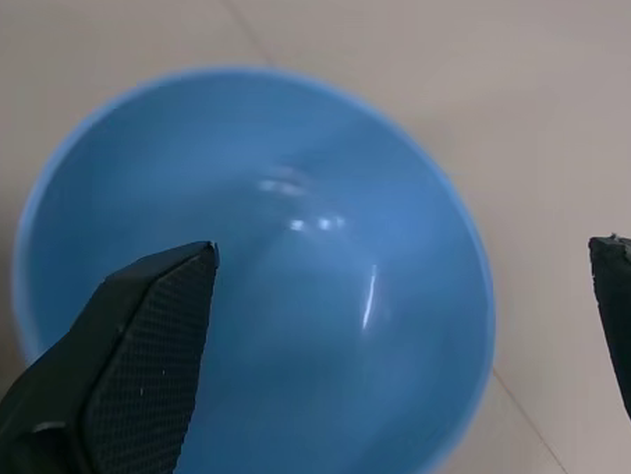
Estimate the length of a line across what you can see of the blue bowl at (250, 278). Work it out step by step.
Actual size: about 14.0 cm
Opposite edges: (88, 119), (437, 462)
Size in pixels = sqrt((437 - 88)^2 + (462 - 119)^2) = 489 px
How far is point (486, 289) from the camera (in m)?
0.202
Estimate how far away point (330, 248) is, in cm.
21.9
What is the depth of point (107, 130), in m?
0.157
